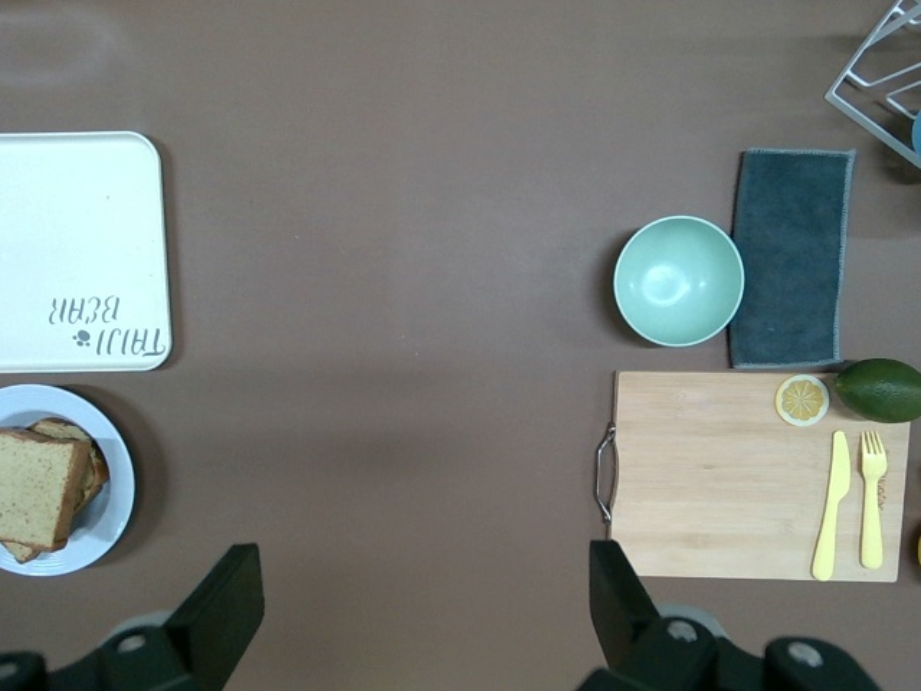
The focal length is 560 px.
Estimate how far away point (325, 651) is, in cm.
66.2
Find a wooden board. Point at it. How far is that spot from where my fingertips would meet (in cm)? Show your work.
Where the fingertips would meet: at (427, 550), depth ≈ 16.4 cm
Wooden board: at (724, 482), depth ≈ 62.5 cm
Forward = object depth − fingertip depth = 62.5 − 16.4 = 46.1 cm
Right of the fingertips ≈ 30.5 cm
Down from the fingertips ≈ 9.3 cm
Total distance = √(forward² + right² + down²) = √(46.1² + 30.5² + 9.3²) = 56.1 cm
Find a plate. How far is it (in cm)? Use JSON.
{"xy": [101, 524], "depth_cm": 62.5}
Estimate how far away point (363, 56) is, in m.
0.602
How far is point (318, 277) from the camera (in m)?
0.624
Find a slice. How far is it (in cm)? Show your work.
Location: (43, 468)
Edges: (27, 545), (46, 437)
Span in pixels = √((46 − 27)² + (545 − 437)²) = 110 px
Physical span ≈ 11.1 cm
Depth = focal length × physical span / span in pixels = 560 × 11.1 / 110 = 56.5 cm
